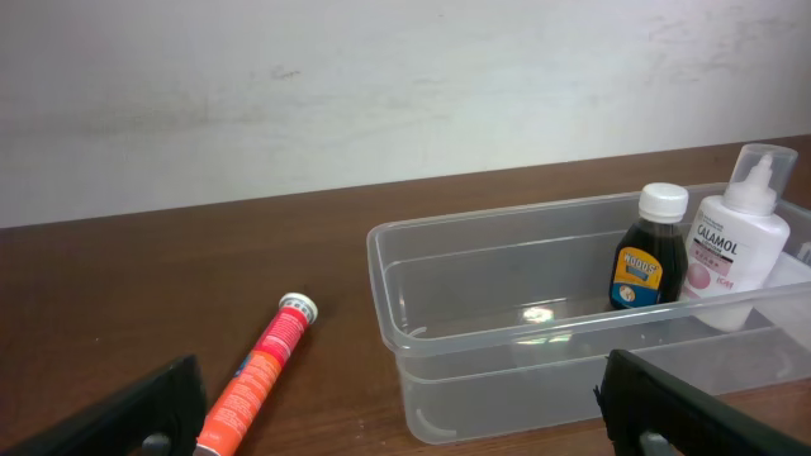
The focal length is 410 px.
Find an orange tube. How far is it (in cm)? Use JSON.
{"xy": [235, 411], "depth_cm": 26.4}
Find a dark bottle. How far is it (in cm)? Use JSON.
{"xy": [649, 271], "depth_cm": 31.8}
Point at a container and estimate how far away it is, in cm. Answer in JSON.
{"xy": [502, 329], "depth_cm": 21.3}
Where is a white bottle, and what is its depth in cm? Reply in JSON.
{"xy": [739, 233], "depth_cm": 29.9}
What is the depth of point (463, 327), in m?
0.36
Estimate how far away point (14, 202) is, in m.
0.56
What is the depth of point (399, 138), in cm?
61.5
